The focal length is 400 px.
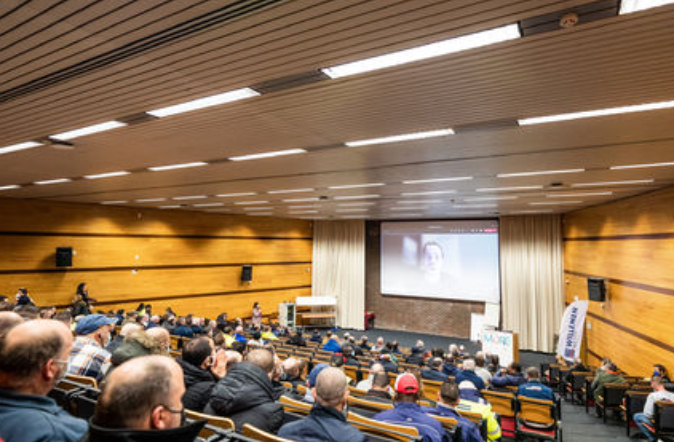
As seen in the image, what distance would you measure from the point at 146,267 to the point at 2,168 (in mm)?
7063

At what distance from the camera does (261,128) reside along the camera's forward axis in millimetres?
4631

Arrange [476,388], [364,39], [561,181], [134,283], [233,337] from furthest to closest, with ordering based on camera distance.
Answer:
[134,283]
[233,337]
[561,181]
[476,388]
[364,39]

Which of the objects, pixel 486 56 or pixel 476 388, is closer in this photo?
pixel 486 56

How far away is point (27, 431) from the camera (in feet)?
5.62

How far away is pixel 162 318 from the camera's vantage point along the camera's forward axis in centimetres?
1144

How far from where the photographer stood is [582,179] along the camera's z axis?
725 cm

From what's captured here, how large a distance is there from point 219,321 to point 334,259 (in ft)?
26.2

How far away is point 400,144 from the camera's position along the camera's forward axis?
508cm

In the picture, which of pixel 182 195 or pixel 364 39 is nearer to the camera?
pixel 364 39

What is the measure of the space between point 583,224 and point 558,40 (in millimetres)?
11872

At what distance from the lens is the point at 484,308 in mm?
15347

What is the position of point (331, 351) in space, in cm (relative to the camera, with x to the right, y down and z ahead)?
(-9, 309, 957)

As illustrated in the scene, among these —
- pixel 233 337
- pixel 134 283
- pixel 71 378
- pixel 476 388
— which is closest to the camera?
pixel 71 378

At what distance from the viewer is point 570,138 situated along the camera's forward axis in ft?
15.1

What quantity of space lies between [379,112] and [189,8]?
2.03 m

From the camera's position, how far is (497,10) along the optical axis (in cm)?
216

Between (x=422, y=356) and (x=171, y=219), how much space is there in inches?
398

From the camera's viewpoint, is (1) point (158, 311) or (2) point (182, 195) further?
(1) point (158, 311)

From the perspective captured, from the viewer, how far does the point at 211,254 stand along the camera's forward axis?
52.0 feet

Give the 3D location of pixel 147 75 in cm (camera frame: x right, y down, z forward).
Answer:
(-151, -118, 330)

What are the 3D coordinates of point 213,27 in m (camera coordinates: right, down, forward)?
(-0.76, -1.21, 2.51)

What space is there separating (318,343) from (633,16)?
11201 millimetres
